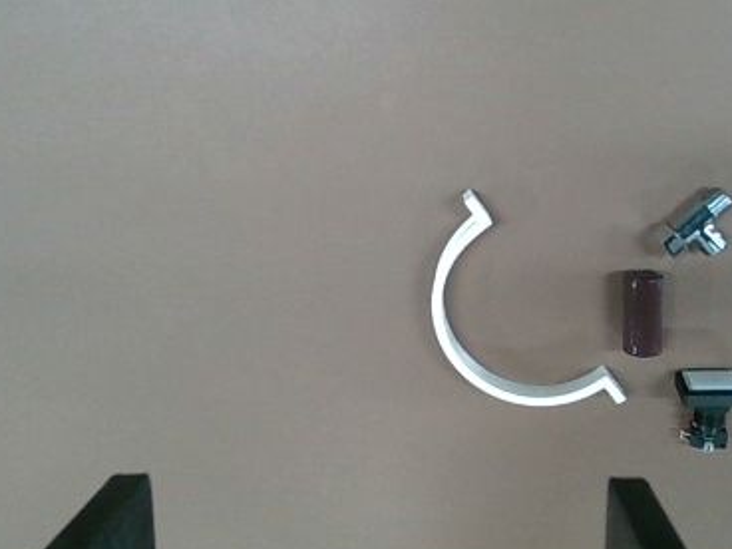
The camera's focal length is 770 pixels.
### Left/right offset of the dark cylinder with respect to the end effector in inches? No need to be exact.
right: 7 inches

### Approach-axis distance from fingertips to the dark cylinder, please. Use inches. No need to be exact.
approx. 16 inches

